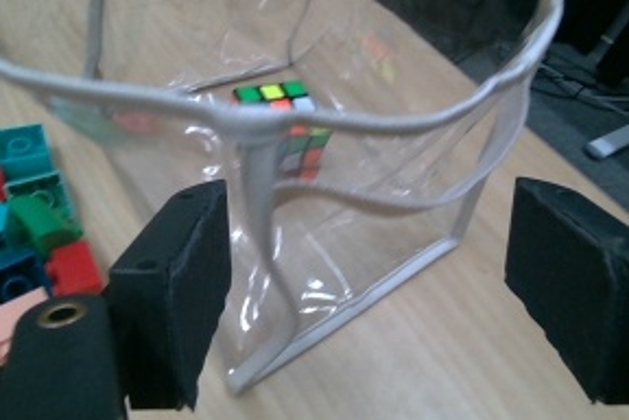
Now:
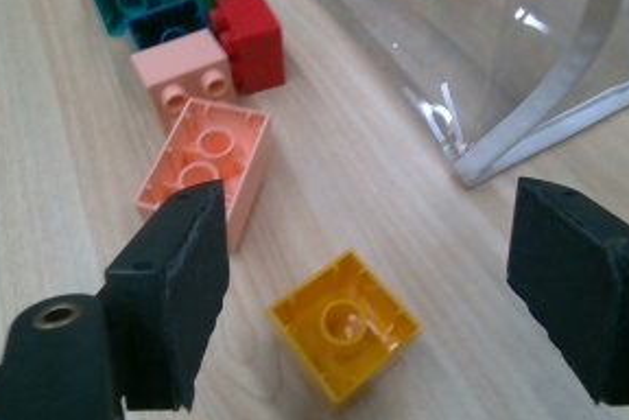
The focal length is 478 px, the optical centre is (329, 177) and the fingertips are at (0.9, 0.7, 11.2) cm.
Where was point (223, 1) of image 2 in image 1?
[57, 257]
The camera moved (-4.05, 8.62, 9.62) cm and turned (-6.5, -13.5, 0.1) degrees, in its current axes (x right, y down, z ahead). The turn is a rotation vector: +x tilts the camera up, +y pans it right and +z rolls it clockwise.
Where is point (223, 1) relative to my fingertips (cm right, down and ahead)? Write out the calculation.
Same point in image 1: (57, 257)
Lens distortion: small
Without the rotation = (57, 257) rotated by (6.5, 13.5, -0.1) degrees = (193, 197)
Disparity in y = 197 − 1 = 196 px
Pixels from centre = 197 − 177 = 20 px
Depth = (focal length × move down − pixels from centre × move ahead) ÷ disparity = (478 × 8.62 − 20 × 9.62) ÷ 196 = (4120.36 − 192.4) ÷ 196 = 3927.96 ÷ 196 = 20.0 cm
Right of the camera = (x − centre x) × depth ÷ focal length = (223 − 329) × 20.0 ÷ 478 = -4.4 cm
Down from the camera = (y − centre y) × depth ÷ focal length = (1 − 177) × 20.0 ÷ 478 = -7.4 cm
Offset = (right, down, depth) − fingertips = (-4.4, -7.4, 20.0) − (0.9, 0.7, 11.2) = (-5.3, -8.1, 8.8) cm
Would closing now pinch that exact spot? no
